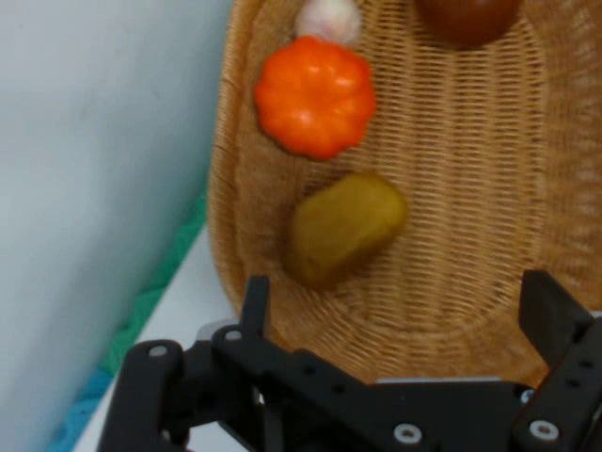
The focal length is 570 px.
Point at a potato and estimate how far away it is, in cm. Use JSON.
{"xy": [342, 229], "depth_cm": 37.3}
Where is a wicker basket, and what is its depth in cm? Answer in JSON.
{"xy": [470, 188], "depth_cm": 40.8}
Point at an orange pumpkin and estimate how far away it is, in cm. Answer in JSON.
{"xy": [316, 95], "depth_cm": 38.0}
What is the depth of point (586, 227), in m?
0.376
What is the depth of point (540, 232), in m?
0.390
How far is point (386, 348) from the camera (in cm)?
39.4
